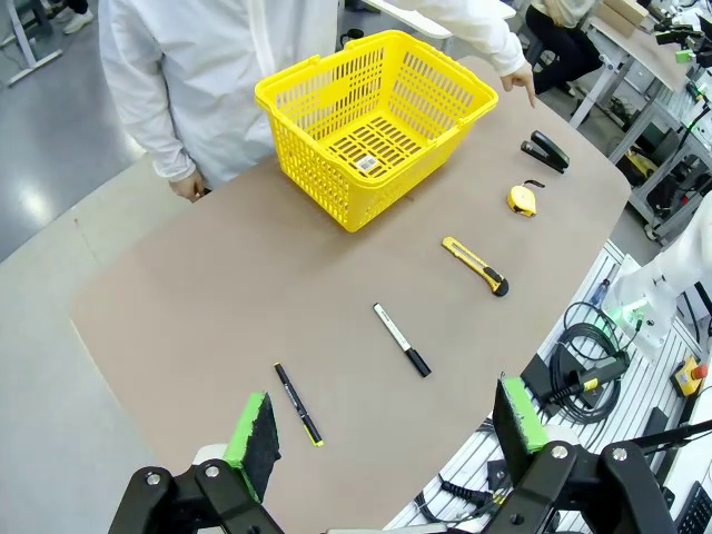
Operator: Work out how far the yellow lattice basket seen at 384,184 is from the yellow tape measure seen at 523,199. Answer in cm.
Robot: 38.2 cm
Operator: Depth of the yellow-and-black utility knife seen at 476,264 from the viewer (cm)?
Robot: 69.5 cm
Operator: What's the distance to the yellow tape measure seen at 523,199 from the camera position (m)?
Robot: 0.765 m
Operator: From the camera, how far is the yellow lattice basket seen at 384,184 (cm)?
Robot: 53.0 cm
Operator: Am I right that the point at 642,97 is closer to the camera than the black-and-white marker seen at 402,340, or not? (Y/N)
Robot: N
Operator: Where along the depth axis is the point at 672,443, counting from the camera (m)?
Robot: 0.540 m
